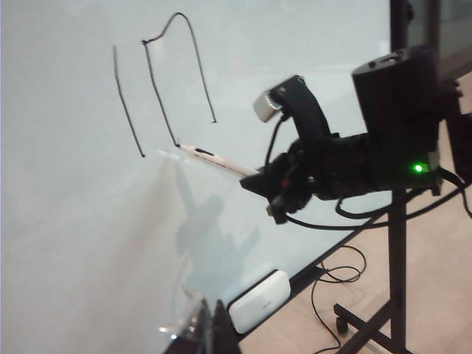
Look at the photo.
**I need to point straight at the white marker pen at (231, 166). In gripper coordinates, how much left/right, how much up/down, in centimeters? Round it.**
left: 1 cm / down: 10 cm

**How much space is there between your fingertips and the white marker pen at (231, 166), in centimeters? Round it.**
roughly 30 cm

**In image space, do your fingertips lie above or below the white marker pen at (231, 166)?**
below

